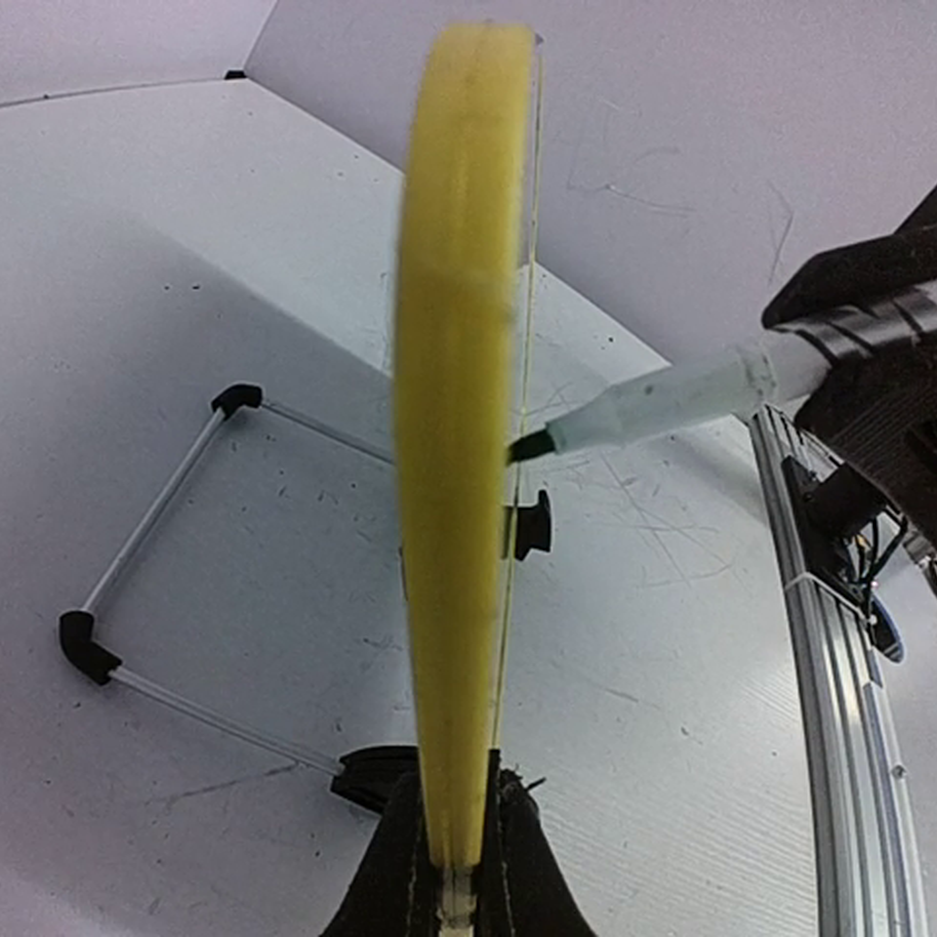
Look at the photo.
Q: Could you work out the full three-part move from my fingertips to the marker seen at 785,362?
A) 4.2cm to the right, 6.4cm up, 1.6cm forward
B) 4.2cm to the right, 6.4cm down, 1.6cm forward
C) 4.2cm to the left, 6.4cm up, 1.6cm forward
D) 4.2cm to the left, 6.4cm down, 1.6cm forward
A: A) 4.2cm to the right, 6.4cm up, 1.6cm forward
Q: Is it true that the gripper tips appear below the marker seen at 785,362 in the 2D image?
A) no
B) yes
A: B) yes
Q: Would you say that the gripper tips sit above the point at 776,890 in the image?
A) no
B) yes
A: B) yes
